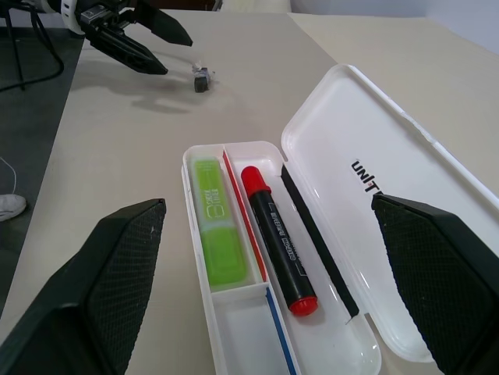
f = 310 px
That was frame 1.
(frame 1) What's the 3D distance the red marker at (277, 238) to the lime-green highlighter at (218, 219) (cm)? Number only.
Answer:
4.4
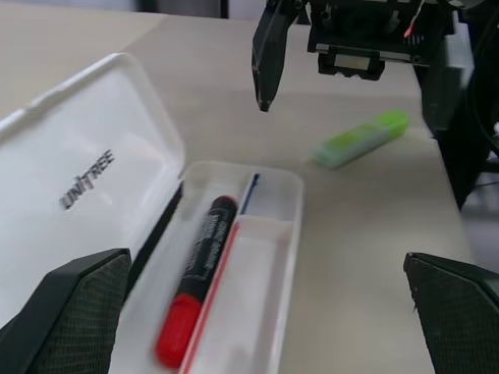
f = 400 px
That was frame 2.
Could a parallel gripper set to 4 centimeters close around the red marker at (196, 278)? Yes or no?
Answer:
Yes
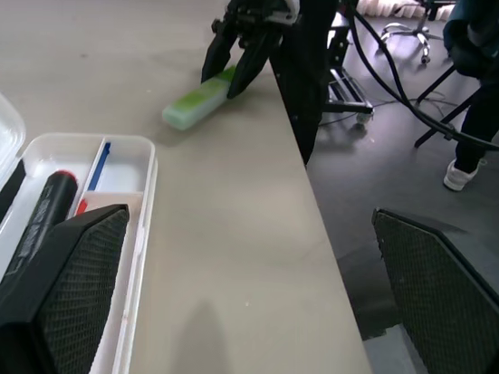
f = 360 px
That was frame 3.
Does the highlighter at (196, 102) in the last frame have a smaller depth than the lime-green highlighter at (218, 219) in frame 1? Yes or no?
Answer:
No
